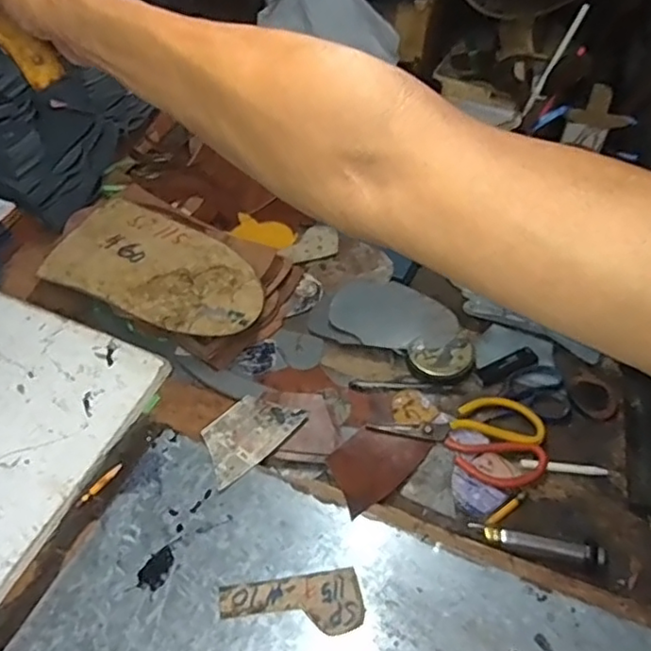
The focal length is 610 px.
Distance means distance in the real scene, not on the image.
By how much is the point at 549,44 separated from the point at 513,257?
1.041 metres

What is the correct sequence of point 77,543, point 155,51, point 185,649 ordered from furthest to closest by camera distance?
point 77,543 > point 185,649 > point 155,51

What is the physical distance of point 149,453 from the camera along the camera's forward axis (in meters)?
0.644

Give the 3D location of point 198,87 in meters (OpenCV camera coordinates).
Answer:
(-0.071, -0.133, 0.342)

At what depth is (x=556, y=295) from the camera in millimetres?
238

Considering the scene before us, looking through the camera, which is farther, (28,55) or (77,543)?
(77,543)

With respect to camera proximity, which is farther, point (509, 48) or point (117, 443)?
point (509, 48)

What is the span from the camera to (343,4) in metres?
0.940

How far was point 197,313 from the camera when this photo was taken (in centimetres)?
70.9

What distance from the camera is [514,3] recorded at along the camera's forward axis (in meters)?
1.027

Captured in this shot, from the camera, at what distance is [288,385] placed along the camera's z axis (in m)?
0.715

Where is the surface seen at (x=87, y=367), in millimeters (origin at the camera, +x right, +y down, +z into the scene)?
(-269, 47, 692)

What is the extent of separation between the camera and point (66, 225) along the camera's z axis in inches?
33.00

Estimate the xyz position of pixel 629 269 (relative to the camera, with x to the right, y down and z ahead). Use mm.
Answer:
(107, -20, 216)

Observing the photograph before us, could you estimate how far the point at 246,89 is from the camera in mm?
315

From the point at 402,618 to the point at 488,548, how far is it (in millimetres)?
103

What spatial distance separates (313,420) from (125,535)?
0.721 ft

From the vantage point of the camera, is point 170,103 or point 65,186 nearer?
point 170,103

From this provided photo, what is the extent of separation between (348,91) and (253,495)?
431mm

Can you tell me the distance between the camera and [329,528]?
1.912 ft

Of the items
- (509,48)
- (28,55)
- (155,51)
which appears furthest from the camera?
(509,48)

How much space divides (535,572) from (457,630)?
0.088m

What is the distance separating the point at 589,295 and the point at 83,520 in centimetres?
54.2
